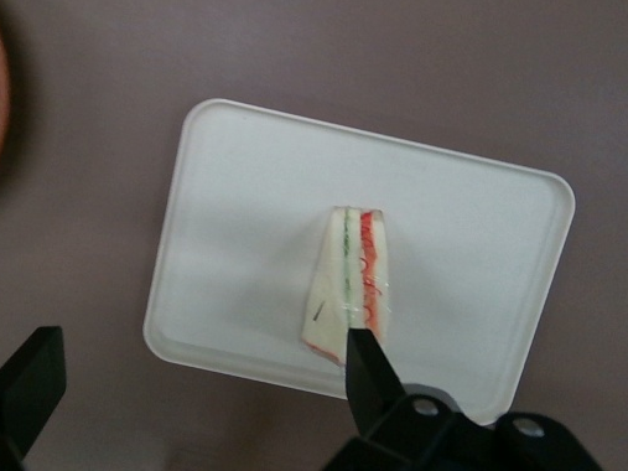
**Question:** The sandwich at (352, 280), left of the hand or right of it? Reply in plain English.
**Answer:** The side of the gripper that the sandwich at (352, 280) is on is the right.

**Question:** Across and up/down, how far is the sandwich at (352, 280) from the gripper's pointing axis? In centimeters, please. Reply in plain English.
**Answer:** The sideways and vertical offset from the gripper's axis to the sandwich at (352, 280) is 11.3cm to the right and 8.6cm down.

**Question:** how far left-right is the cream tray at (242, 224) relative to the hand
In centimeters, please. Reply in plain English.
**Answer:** To line the gripper up with the cream tray at (242, 224), it needs to move 1.1cm to the right.

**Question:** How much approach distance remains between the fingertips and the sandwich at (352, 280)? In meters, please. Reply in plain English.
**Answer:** The forward offset of the sandwich at (352, 280) from the gripper's fingertips along the tool axis is 0.268m.

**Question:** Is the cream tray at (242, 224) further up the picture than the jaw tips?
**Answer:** Yes.

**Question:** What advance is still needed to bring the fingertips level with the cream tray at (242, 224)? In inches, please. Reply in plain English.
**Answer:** Along where the gripper points, the separation between its tips and the cream tray at (242, 224) is 11.8in.

